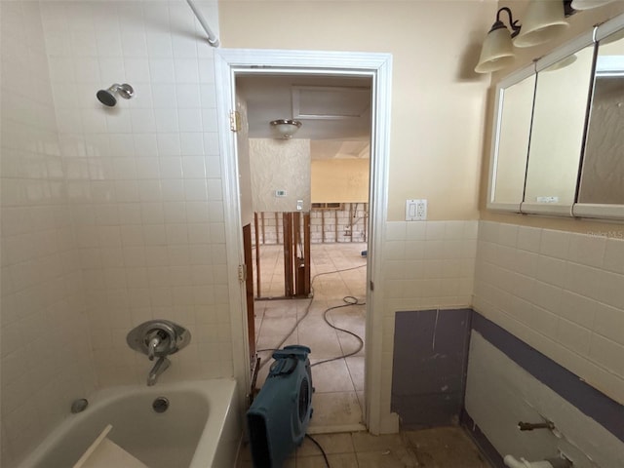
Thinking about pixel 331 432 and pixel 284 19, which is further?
pixel 331 432

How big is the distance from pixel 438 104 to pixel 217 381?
193 centimetres

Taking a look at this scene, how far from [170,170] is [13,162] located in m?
0.53

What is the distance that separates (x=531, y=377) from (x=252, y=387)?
5.30 ft

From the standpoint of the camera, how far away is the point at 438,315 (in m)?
1.41

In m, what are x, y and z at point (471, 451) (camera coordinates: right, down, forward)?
(0.92, 1.26, 1.38)

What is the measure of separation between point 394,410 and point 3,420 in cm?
182

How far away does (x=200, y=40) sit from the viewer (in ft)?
3.69

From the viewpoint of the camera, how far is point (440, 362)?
1456mm

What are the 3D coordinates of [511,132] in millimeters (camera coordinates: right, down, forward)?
(966, -494, 1159)

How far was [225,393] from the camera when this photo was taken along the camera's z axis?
4.22 feet

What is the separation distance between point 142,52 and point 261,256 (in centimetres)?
543

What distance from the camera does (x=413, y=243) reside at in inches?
52.8

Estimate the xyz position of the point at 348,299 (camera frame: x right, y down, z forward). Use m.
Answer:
(0.54, 0.98, 3.56)

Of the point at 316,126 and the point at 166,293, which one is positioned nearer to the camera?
the point at 166,293

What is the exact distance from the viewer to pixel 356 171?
6.36 m

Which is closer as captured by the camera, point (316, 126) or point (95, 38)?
point (95, 38)

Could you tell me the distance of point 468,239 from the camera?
4.48 feet

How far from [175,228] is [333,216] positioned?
23.3 ft

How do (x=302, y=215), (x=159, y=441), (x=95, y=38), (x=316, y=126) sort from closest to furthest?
1. (x=95, y=38)
2. (x=159, y=441)
3. (x=316, y=126)
4. (x=302, y=215)

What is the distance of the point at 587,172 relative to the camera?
868 mm

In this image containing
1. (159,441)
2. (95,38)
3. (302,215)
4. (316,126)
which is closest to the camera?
(95,38)

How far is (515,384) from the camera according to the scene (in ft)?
3.76
